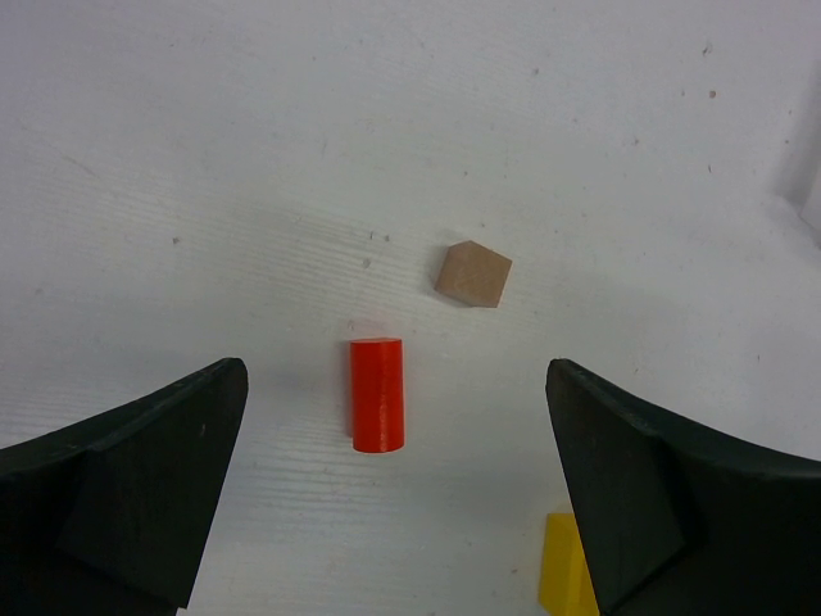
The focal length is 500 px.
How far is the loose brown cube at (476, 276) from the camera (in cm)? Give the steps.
Actual size ~ 3.4 cm
Opposite edges: (441, 262), (504, 288)
Size in pixels = sqrt((504 - 441)**2 + (288 - 262)**2) = 68 px
Distance = focal length * actual size / size in pixels = 500 * 3.4 / 68 = 25.0 cm
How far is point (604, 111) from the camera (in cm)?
28.6
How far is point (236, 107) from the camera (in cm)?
22.2
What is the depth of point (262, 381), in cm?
22.7
